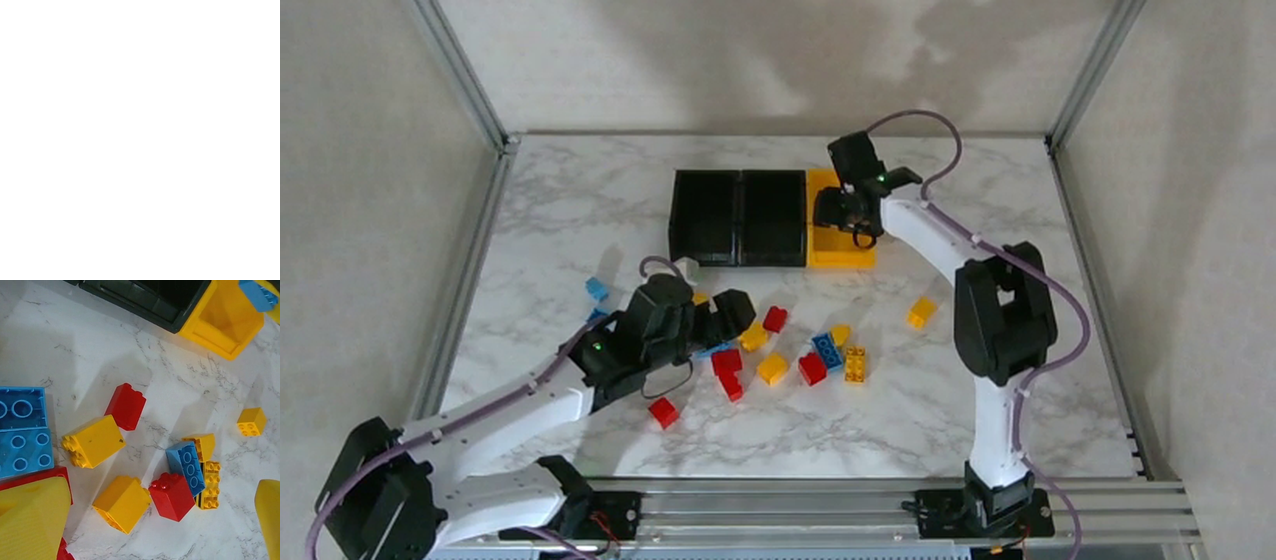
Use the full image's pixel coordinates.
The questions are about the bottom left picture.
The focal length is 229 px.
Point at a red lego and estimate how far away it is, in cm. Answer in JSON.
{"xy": [172, 496], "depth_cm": 24.0}
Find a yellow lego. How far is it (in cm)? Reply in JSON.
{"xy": [121, 503], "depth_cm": 20.1}
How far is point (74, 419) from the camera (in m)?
0.211
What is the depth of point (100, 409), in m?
0.230
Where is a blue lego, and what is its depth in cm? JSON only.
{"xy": [185, 465], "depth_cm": 27.5}
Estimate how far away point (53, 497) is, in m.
0.082
